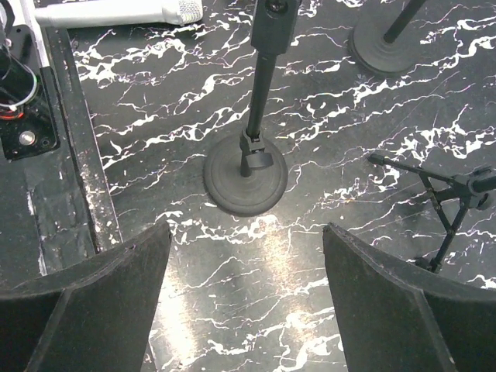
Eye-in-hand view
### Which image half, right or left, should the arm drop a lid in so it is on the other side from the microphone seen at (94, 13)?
right

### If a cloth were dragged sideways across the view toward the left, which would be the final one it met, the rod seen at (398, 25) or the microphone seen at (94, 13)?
the microphone

